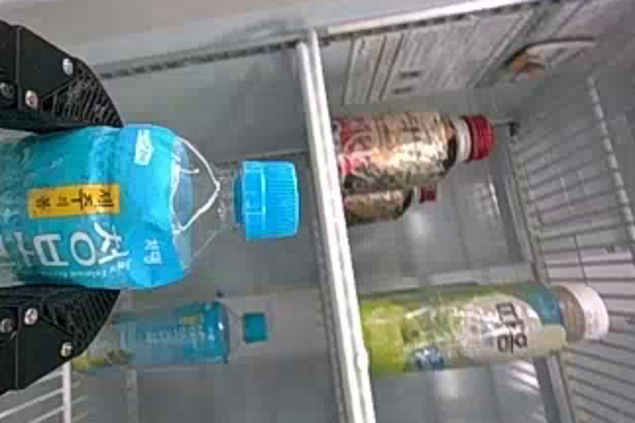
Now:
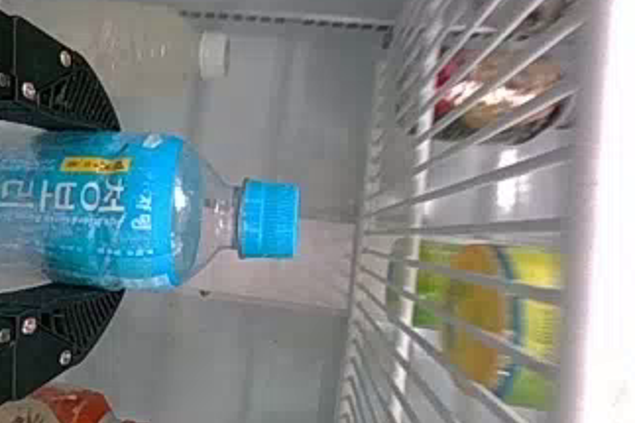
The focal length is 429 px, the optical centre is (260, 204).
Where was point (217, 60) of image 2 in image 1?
hidden
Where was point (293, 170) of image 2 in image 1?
[268, 259]
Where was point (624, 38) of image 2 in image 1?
[332, 243]
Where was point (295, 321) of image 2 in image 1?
[295, 366]
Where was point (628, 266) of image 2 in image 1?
[349, 315]
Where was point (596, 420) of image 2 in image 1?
[349, 366]
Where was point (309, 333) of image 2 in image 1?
[307, 372]
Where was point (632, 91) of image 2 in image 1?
[338, 260]
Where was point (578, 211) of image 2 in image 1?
[333, 301]
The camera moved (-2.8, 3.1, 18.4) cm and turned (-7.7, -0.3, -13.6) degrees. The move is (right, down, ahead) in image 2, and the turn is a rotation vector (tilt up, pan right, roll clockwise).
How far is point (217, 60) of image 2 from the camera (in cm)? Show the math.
Same point in image 1: hidden, so can't triangulate
Depth by eye ≈ 28.9 cm
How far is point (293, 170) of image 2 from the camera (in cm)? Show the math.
Same point in image 1: (268, 259)
Lens distortion: small
Corrected for the turn = (268, 259) rotated by (7.7, 0.3, 13.6) degrees = (264, 202)
Parallax in y = 202 - 170 = 32 px
Pixels from centre = 202 - 204 = -2 px
Depth = (focal length × move down - pixels from centre × move ahead) / parallax = (429 × 3.1 - (-2) × 18.4) / 32 = (1329.9 - (-36.8)) / 32 = 1366.7 / 32 = 42.7 cm
